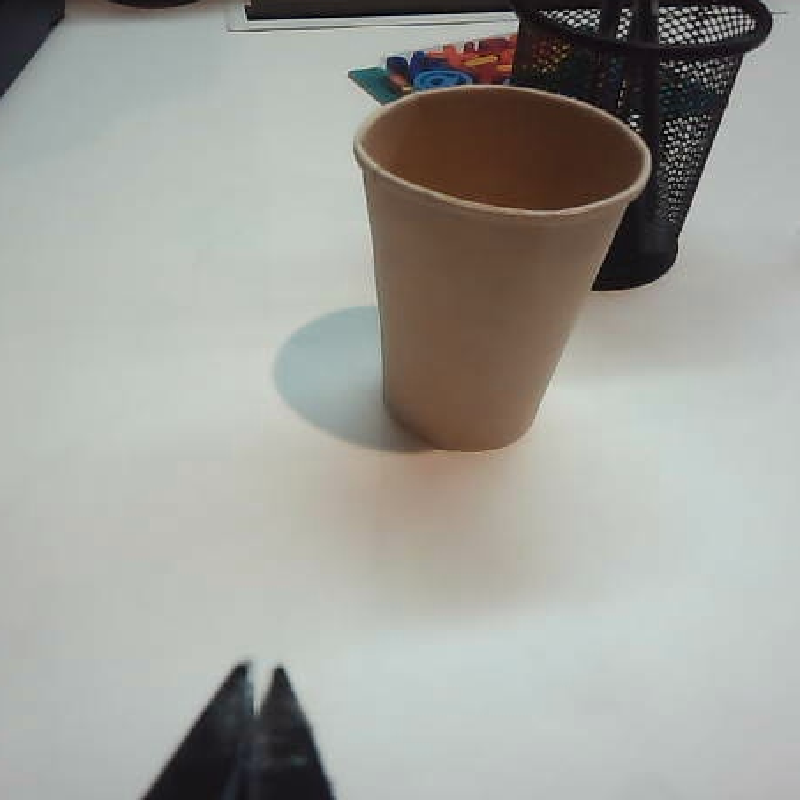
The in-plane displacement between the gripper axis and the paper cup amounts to 49 millimetres to the right and 9 millimetres up.
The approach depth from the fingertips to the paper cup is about 123 millimetres.
